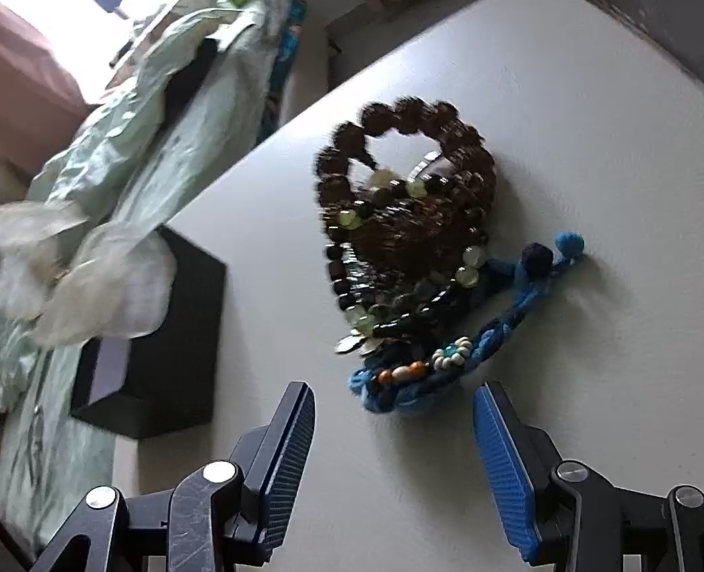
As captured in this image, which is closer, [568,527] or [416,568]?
[568,527]

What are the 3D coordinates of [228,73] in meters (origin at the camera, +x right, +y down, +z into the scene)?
(-0.249, -0.412, 0.713)

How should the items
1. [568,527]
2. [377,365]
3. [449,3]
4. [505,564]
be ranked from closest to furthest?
1. [568,527]
2. [505,564]
3. [377,365]
4. [449,3]

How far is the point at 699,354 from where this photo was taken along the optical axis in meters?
0.09

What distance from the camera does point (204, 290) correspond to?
10.10 inches

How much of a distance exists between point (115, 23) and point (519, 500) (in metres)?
3.07

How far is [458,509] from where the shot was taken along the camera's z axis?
11.6 cm

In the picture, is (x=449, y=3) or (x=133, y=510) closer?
(x=133, y=510)

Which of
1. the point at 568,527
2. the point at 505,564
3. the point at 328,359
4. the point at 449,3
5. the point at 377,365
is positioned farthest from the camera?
the point at 449,3

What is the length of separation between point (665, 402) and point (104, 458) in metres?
0.39

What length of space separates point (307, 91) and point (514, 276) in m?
1.00

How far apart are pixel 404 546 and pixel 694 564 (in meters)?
0.10

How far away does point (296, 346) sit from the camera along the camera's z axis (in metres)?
0.20

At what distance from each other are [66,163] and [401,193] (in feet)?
5.05

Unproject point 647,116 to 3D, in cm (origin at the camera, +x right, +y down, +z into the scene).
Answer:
(11.9, -7.0, 12.8)

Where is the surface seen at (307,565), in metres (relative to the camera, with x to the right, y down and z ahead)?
(-0.020, 0.111, 0.138)

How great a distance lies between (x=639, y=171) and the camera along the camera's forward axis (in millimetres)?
123

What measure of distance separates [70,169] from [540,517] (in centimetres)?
145.1

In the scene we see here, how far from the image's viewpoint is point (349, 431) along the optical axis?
0.522 ft

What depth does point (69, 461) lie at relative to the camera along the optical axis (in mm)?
358

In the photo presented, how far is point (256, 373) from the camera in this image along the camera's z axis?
0.21 metres

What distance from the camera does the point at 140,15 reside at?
168.3 centimetres
